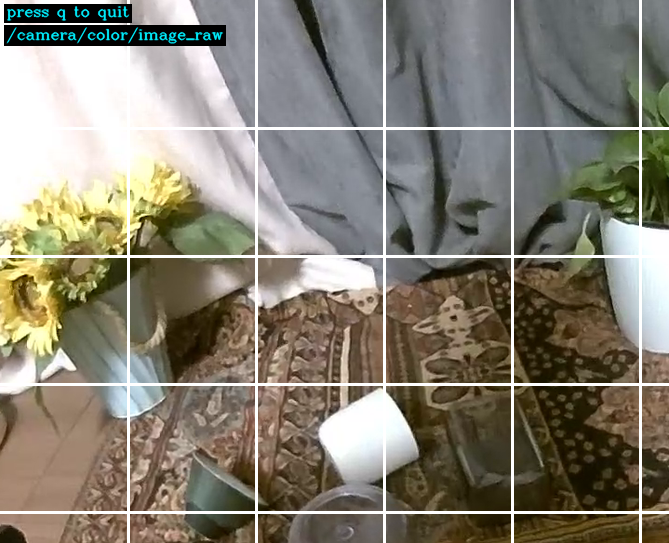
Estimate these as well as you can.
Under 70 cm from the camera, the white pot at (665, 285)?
yes
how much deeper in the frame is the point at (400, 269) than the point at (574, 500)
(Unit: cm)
31.9 cm
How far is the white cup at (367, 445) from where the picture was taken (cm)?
43.7 cm
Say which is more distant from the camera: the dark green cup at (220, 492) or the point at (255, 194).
the point at (255, 194)
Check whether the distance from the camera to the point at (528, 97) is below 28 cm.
no
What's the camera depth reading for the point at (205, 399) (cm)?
64.2 cm
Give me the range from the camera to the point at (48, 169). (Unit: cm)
66.4 cm
